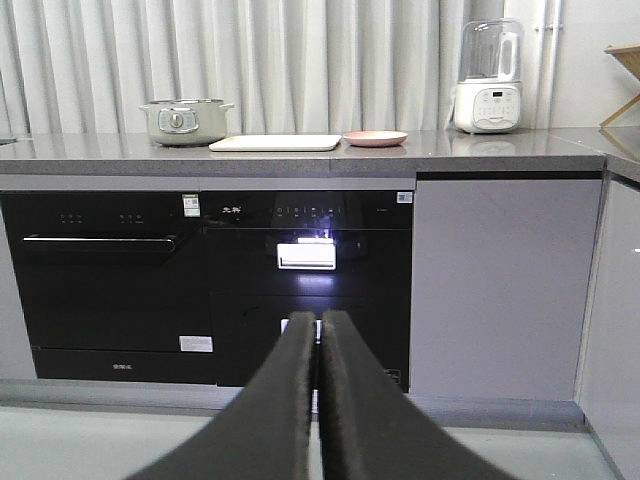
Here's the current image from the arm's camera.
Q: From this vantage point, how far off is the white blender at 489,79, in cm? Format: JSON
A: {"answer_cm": 164.4}
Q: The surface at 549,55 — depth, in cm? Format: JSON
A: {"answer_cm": 174.8}
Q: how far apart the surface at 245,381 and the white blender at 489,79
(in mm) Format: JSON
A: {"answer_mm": 1259}
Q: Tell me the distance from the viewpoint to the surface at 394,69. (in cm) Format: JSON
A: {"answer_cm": 183.0}
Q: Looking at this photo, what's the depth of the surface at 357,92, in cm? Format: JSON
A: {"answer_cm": 185.6}
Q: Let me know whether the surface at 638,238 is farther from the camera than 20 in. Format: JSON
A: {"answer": true}
